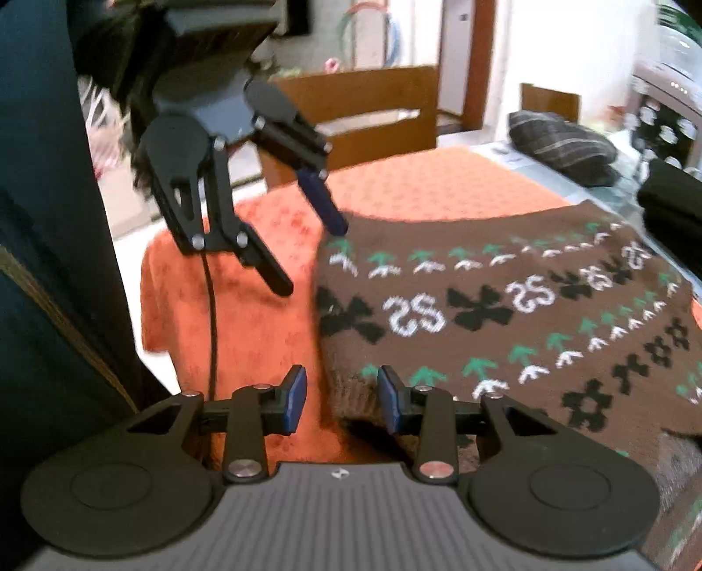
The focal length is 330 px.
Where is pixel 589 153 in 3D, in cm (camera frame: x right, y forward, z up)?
(40.6, 39.0, 23.6)

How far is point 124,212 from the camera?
1.68 metres

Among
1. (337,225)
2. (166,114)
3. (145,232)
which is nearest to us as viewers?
(166,114)

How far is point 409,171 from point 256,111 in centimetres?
25.6

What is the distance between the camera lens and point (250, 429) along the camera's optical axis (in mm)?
71

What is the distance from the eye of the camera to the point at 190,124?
0.16 m

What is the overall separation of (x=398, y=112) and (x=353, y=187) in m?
0.36

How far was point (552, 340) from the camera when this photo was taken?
20.3 centimetres

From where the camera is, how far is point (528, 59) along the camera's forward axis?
0.87 meters

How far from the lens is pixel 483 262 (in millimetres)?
260

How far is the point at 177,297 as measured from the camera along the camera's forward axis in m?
0.25

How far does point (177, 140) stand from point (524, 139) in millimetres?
562

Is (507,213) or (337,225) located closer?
(337,225)

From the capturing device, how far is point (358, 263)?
0.26m

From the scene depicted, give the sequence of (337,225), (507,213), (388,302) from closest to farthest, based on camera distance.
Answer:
(388,302), (337,225), (507,213)

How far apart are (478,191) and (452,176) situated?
0.04 metres

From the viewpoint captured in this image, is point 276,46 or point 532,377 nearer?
point 532,377

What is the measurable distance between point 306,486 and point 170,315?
22.5 cm

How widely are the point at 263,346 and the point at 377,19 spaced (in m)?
3.22

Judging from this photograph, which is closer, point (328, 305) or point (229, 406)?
point (229, 406)

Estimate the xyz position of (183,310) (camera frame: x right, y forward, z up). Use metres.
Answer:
(-0.126, 0.235, -0.011)

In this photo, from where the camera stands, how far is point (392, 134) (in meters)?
0.60

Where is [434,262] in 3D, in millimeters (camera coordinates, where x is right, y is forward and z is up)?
(74, 260, 28)
